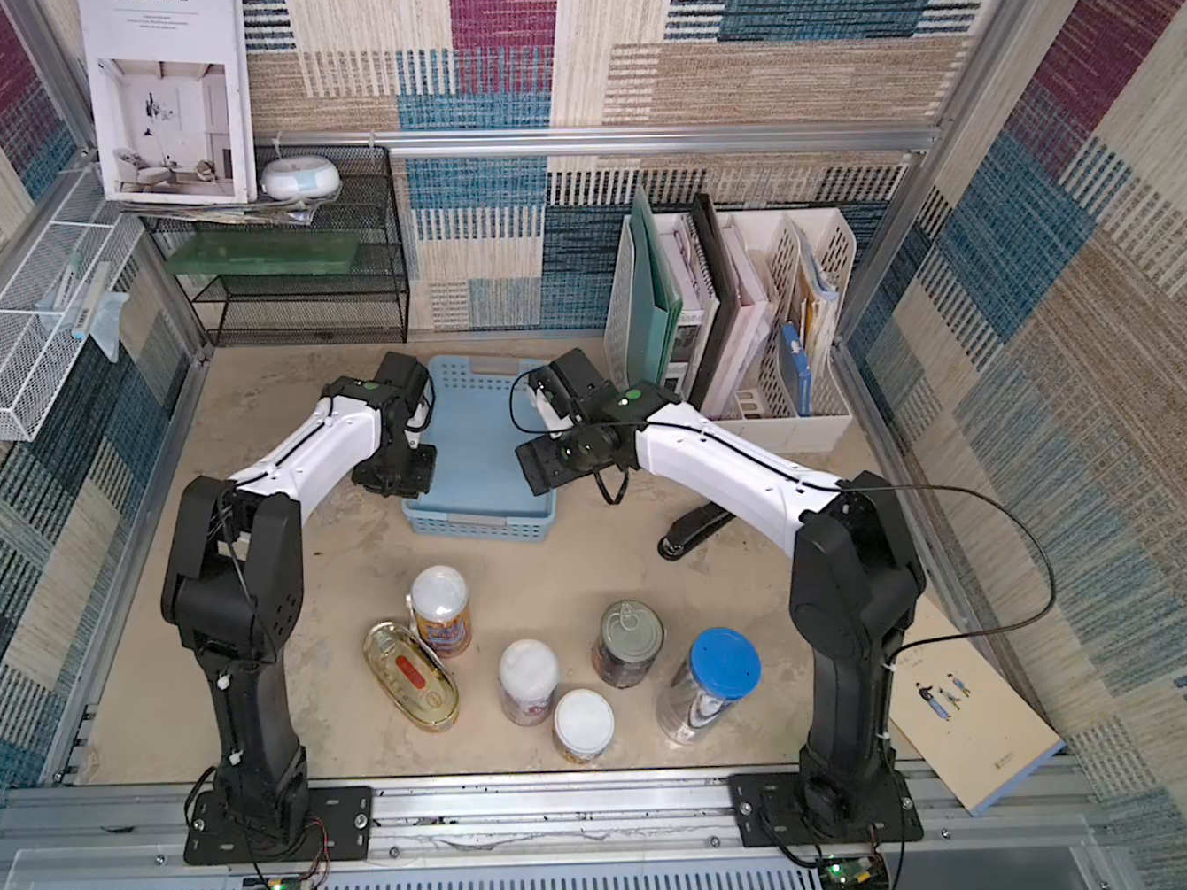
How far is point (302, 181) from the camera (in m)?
0.876
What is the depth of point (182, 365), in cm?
123.6
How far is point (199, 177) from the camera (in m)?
0.821
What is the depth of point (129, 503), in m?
1.042
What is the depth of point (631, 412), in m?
0.662
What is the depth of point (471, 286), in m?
1.195
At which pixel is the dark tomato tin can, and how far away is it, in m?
(632, 636), 0.784 m
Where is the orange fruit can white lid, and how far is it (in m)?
(585, 719), 0.759 m
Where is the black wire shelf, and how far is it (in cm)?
(309, 261), 95.7 cm
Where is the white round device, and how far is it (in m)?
(289, 177), 0.878 m
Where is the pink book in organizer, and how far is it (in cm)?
(740, 367), 99.1 cm
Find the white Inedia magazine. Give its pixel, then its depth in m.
(174, 101), 0.794 m
